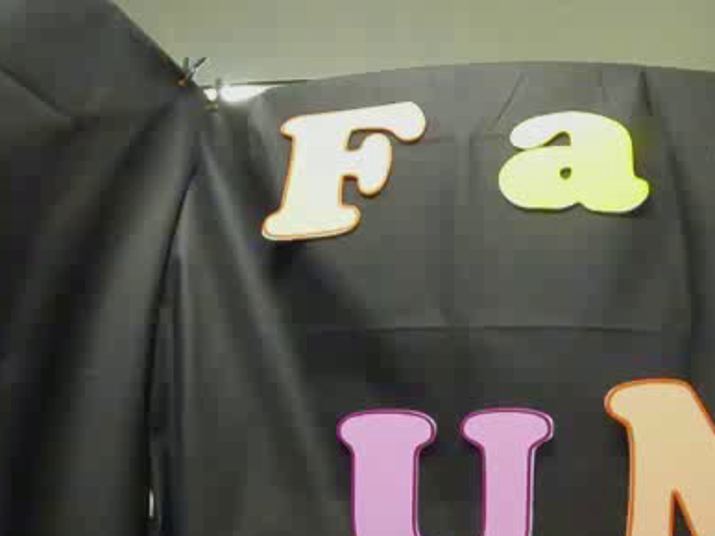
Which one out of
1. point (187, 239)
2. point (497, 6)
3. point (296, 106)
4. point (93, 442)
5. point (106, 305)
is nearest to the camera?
point (93, 442)

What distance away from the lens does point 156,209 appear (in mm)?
974

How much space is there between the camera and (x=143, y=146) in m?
0.989

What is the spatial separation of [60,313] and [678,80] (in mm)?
1128

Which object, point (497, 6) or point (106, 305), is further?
point (497, 6)

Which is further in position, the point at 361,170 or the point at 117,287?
the point at 361,170

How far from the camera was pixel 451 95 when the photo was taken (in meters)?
1.074

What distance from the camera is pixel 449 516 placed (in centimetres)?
72.4

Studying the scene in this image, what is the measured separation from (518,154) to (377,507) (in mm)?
678

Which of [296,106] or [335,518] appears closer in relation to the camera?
[335,518]

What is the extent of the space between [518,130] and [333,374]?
56.5 cm

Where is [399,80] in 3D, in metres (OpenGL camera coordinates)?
(0.075, 0.435, -1.135)

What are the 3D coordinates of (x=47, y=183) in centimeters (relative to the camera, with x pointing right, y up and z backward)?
(-41.6, 15.9, -73.0)

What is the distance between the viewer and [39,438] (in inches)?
25.05

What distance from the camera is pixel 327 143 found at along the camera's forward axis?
3.572 feet

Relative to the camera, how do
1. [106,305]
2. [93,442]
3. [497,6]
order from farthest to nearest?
[497,6] > [106,305] > [93,442]

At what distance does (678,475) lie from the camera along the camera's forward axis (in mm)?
644

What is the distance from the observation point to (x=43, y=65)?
736 mm

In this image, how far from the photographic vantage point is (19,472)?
580 millimetres

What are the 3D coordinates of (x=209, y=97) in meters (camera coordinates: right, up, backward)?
(-0.322, 0.449, -1.248)

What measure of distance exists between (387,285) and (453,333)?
13.8 centimetres

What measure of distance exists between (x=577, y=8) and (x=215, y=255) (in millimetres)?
1565

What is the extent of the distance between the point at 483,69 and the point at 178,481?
38.95 inches
